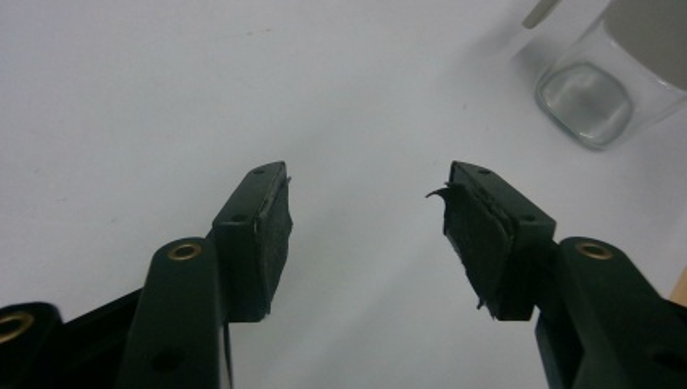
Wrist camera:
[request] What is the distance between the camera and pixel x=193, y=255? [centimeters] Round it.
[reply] 7 centimeters
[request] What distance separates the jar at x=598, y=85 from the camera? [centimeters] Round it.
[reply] 23 centimeters
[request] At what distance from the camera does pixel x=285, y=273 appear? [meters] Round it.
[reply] 0.20 meters
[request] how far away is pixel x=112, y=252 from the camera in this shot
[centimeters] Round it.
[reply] 19 centimeters
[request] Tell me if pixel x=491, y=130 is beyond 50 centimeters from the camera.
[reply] nope
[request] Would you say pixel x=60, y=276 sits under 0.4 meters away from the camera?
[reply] yep
